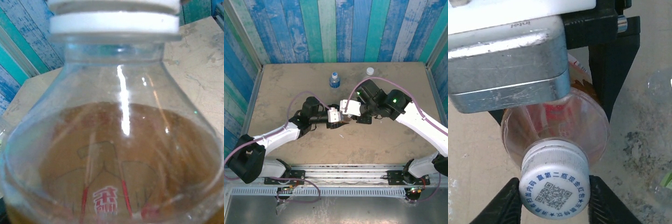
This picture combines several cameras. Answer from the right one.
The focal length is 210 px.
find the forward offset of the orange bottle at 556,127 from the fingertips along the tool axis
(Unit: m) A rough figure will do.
0.03 meters
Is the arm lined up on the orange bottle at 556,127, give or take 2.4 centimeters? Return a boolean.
true
